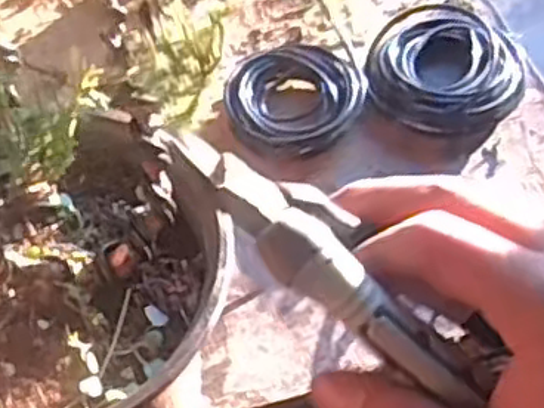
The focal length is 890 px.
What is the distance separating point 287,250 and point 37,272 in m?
0.110

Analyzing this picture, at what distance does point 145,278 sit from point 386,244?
114mm

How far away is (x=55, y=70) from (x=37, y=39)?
0.045 feet

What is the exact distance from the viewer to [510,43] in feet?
1.801

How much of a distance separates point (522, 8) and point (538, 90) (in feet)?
3.420

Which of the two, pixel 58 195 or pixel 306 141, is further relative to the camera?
pixel 306 141

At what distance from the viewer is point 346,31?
1.849 feet

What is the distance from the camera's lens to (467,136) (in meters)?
0.516

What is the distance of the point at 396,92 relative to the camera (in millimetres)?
521

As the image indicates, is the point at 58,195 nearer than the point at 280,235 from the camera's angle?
No

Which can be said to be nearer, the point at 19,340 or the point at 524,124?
the point at 19,340

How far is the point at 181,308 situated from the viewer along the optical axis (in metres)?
0.333

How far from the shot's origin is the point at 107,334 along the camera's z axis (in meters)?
0.326

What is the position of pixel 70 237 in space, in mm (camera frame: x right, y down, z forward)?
(-81, 13, 350)

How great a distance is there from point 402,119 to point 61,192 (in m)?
0.234

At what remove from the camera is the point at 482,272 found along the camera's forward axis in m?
0.247

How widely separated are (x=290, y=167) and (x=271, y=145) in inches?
0.66

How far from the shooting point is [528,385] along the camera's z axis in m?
0.244

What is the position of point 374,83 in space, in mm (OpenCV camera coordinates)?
(59, -70, 526)

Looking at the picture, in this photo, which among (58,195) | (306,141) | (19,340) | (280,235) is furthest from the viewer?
(306,141)

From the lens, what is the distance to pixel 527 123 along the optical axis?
20.68 inches

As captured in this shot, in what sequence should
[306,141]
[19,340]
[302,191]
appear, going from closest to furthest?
1. [302,191]
2. [19,340]
3. [306,141]

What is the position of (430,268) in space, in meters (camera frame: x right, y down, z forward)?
(0.045, 0.019, 0.256)
